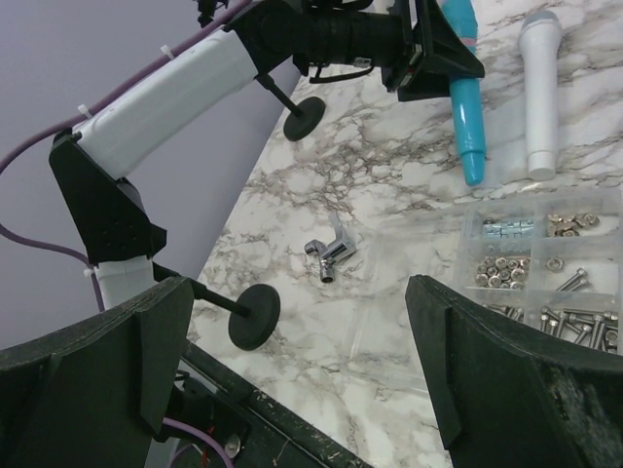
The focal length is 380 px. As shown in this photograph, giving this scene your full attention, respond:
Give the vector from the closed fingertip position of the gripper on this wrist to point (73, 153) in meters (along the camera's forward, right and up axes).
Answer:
(0.191, -0.210, 0.094)

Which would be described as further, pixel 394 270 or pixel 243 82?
pixel 394 270

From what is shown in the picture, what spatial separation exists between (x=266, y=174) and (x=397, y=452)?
60.3 cm

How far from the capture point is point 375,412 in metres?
0.41

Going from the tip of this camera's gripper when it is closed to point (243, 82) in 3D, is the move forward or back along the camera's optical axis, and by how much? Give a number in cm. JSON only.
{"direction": "forward", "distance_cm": 23.2}

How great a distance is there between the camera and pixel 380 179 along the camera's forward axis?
58.3cm

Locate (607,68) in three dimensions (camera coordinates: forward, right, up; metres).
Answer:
(0.422, 0.328, 0.187)

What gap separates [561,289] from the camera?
34.5 centimetres

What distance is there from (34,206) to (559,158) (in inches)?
31.10

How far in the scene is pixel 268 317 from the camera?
23.08 inches

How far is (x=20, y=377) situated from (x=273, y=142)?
85.3 cm

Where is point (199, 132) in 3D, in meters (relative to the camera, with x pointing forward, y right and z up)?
(0.840, -0.254, 0.229)

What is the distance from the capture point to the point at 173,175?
809mm

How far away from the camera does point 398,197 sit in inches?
21.29

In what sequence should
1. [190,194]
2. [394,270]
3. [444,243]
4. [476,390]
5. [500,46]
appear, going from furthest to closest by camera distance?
[190,194] > [500,46] > [394,270] > [444,243] > [476,390]

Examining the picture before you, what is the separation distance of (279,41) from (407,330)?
1.099 feet

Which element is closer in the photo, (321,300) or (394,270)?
(394,270)

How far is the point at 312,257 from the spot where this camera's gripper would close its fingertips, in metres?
0.45

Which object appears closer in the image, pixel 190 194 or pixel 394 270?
pixel 394 270

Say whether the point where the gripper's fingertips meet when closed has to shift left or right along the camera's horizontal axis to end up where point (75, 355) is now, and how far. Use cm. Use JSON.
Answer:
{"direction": "left", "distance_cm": 4.3}

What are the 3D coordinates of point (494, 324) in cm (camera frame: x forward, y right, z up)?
(9.2, 4.4, -2.1)

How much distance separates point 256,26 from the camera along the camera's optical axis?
36.1 centimetres

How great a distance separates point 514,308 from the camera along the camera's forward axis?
0.37 meters

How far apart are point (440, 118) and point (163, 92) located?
15.27 inches

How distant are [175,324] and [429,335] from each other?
0.09 m

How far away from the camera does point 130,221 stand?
1.265ft

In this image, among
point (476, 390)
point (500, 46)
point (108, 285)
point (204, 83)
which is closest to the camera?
point (476, 390)
